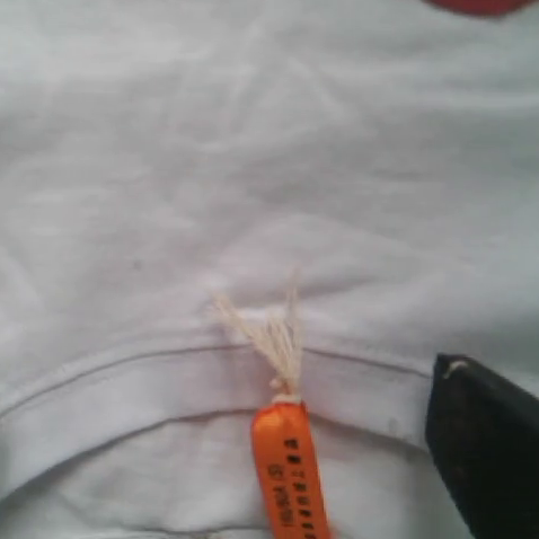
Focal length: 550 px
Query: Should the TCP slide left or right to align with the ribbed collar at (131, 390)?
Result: left
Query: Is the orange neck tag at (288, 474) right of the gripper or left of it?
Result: right
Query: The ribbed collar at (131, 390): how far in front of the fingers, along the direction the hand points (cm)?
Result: 2.1
